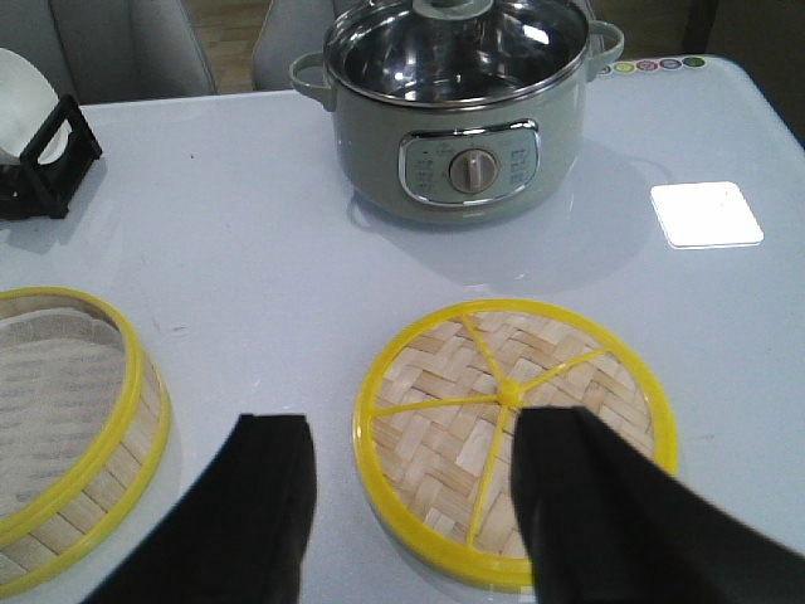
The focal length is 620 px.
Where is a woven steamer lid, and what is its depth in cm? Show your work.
Pixel: (443, 395)
Edges: (383, 523), (616, 338)
Span in the image = sqrt((616 - 383)^2 + (523 - 338)^2) = 298 px
Actual span: about 22.1 cm
Distance from the camera = focal length * actual span / span in the image = 620 * 22.1 / 298 = 46.0 cm
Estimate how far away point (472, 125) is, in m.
0.50
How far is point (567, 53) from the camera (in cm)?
54.9
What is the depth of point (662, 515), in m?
0.08
